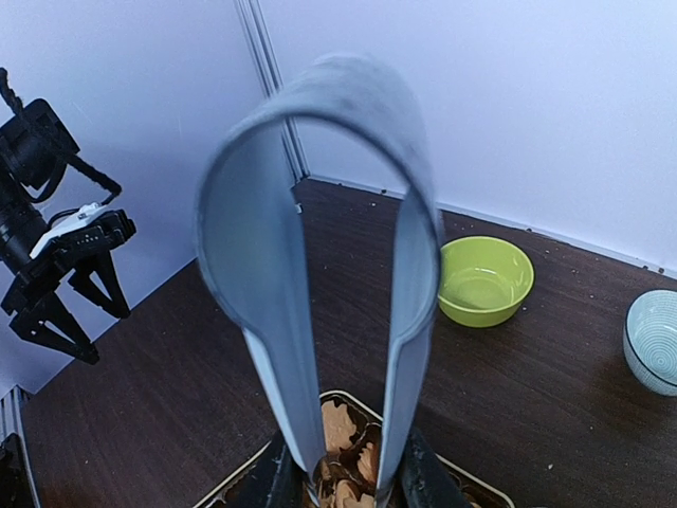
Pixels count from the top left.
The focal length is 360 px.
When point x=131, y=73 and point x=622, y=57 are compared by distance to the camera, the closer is point x=622, y=57.
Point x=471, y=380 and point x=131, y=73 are 63.0 cm apart.
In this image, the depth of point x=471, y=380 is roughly 31.4 cm.
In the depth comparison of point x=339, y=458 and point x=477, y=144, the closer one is point x=339, y=458.
